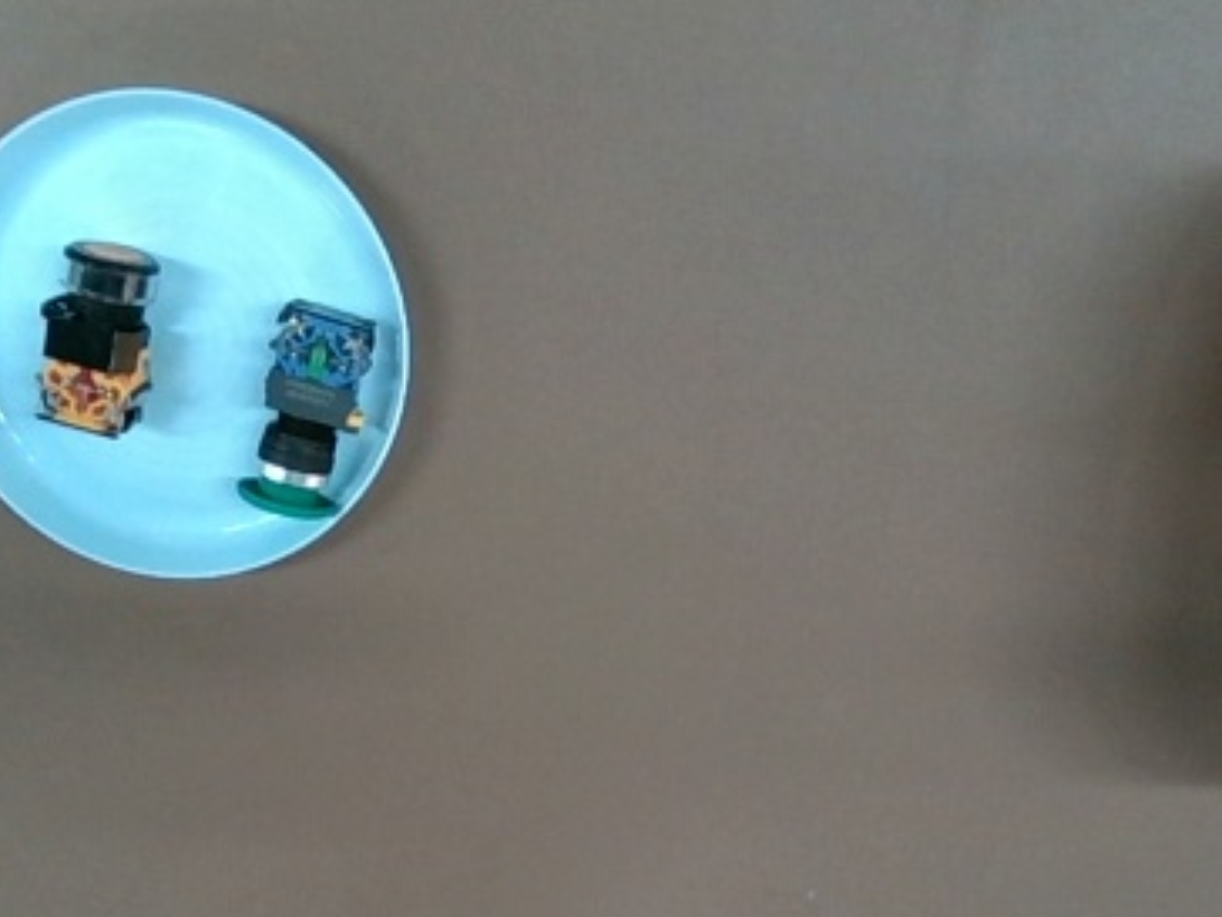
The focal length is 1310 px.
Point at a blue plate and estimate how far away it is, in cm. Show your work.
Location: (253, 230)
Endpoints: (166, 92), (166, 576)
Size in the image = 576 - 92 = 484 px
Real size ≈ 18.3 cm
Depth = focal length * real size / size in the image = 1310 * 18.3 / 484 = 49.5 cm
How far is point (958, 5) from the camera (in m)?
0.461
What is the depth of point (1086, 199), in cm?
48.1
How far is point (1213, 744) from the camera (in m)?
0.552
